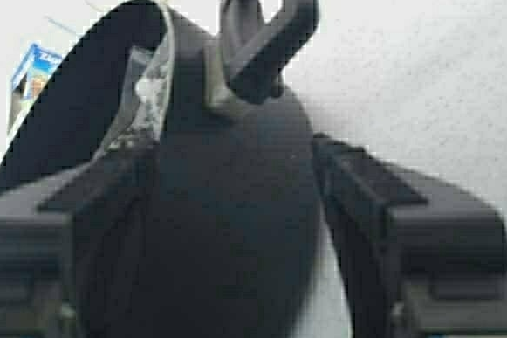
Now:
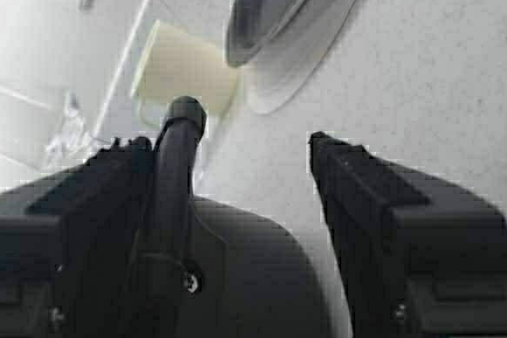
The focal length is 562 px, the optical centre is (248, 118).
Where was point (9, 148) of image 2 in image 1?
out of view
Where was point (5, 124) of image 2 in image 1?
out of view
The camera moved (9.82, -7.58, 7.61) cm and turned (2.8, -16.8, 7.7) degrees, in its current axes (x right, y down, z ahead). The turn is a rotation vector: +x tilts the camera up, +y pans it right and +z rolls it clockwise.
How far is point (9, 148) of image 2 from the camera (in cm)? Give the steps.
Match in image 1: out of view, so can't triangulate
Depth ≈ 69.3 cm
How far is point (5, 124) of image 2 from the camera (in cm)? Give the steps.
Match in image 1: out of view, so can't triangulate
Depth ≈ 67.0 cm
